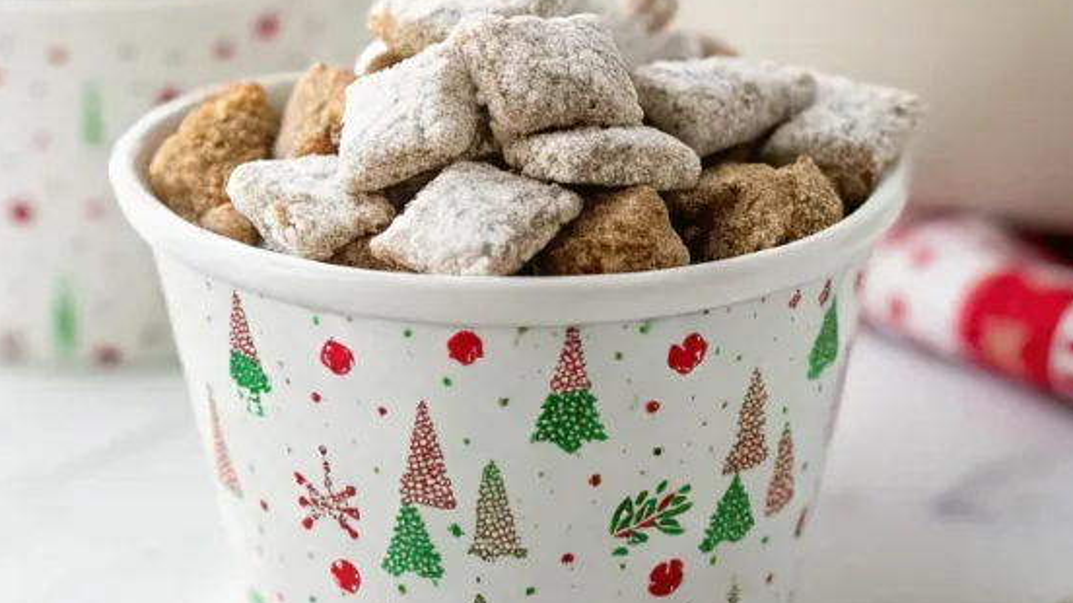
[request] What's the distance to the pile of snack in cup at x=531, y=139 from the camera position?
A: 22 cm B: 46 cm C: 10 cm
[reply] B
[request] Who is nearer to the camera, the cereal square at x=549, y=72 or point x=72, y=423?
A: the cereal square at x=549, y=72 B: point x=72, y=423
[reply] A
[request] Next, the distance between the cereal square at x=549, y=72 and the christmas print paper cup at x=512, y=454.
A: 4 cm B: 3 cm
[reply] A
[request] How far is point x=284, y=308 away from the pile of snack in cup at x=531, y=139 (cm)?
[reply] 3 cm.
